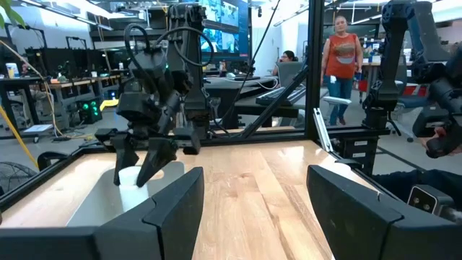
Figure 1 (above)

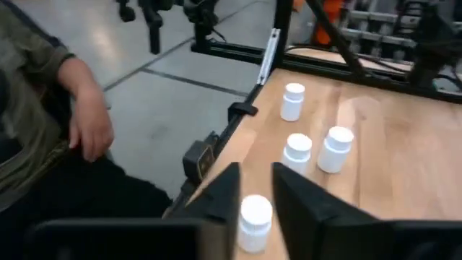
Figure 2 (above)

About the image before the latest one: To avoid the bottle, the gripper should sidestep right.
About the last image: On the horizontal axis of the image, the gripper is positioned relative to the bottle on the left.
